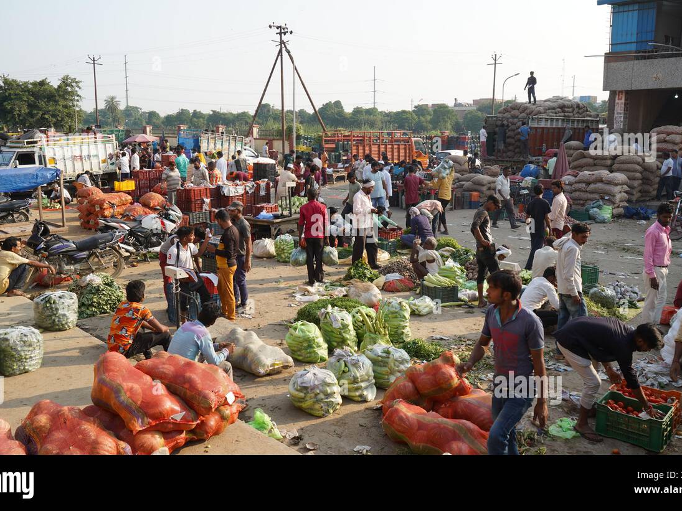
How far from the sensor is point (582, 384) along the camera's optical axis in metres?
6.75

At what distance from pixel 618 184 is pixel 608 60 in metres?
11.0

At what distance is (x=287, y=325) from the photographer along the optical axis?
8489mm

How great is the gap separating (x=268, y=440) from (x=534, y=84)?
28.4 metres

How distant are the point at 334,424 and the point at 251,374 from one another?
1.51 m

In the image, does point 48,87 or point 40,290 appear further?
point 48,87

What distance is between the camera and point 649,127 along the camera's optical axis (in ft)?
84.4

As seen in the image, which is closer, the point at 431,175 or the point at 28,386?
the point at 28,386

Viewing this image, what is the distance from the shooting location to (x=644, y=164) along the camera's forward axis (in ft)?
62.8

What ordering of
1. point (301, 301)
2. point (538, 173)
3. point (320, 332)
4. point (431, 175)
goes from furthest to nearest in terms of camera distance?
point (538, 173) > point (431, 175) > point (301, 301) > point (320, 332)

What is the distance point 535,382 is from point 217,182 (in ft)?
42.3

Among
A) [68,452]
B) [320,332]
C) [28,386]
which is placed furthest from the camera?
[320,332]

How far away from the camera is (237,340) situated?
23.5 feet

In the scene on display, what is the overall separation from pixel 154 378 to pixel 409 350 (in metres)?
3.34

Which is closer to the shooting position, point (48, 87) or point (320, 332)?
point (320, 332)

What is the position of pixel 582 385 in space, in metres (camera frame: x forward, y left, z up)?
(6.68, -2.64, -1.43)

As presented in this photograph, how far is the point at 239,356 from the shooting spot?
6948 mm

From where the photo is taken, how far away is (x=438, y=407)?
5.50m

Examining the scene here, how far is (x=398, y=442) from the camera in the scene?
5321 millimetres

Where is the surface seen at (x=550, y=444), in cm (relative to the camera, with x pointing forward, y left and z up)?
(542, -186, -168)

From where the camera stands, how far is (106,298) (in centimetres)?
889

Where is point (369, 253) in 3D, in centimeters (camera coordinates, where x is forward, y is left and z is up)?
(1168, -55, 5)

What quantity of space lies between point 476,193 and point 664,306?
11452 millimetres
